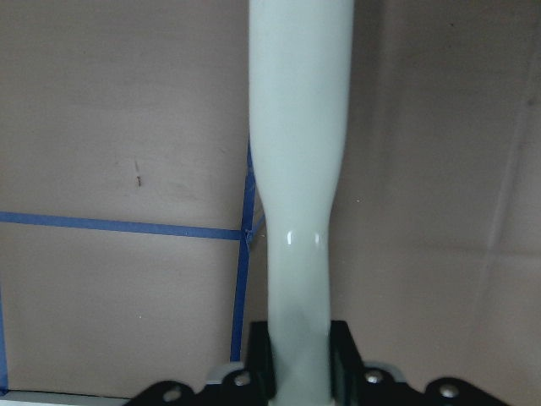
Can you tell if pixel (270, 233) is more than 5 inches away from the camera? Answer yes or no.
Yes
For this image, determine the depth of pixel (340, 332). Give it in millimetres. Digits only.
146
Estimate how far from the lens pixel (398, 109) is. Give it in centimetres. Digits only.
35.2
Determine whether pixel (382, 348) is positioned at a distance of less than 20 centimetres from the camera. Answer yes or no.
No
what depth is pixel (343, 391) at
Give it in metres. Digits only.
0.127
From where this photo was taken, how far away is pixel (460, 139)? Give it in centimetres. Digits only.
35.9
